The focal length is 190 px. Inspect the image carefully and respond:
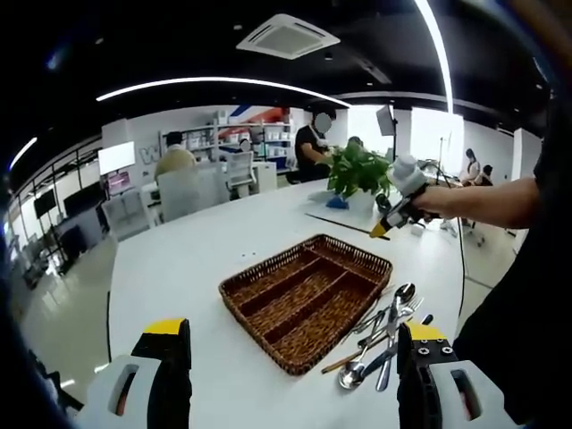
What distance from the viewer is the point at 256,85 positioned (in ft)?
11.532

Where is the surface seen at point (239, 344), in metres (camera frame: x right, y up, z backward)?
(-0.108, -0.214, -0.298)

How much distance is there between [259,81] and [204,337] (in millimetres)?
4190

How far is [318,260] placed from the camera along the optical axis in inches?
18.90

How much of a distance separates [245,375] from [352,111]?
620.8 cm

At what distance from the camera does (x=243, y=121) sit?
4.117 metres

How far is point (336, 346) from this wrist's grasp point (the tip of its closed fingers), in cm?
24.6

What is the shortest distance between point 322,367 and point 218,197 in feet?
3.853

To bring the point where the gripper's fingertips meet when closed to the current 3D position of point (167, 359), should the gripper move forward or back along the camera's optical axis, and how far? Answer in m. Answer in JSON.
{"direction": "back", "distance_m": 0.071}

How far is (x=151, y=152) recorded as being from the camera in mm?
2973

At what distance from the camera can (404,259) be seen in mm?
525

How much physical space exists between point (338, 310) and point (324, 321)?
0.041 metres

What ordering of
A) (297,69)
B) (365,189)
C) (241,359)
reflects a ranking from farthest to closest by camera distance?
(297,69)
(365,189)
(241,359)

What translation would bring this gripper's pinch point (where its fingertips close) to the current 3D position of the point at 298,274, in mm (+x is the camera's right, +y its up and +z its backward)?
(7, -54, -317)

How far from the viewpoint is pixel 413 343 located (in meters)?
0.065

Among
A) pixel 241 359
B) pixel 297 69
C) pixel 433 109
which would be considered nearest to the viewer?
pixel 241 359

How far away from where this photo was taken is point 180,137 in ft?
5.241

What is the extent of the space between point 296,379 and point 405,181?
39.8 cm

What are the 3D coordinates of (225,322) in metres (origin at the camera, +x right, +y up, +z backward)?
(-0.148, -0.191, -0.344)

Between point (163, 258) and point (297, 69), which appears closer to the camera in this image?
point (163, 258)

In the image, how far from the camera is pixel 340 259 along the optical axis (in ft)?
1.754

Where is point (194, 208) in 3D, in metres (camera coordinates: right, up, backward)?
(-0.650, 0.143, -1.073)

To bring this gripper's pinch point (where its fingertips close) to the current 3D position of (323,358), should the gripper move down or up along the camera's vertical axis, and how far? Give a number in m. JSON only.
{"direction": "down", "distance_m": 0.172}

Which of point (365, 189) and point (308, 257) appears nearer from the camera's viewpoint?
point (308, 257)

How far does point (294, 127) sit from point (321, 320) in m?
5.745

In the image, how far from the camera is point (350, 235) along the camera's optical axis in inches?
26.69

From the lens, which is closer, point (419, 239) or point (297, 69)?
point (419, 239)
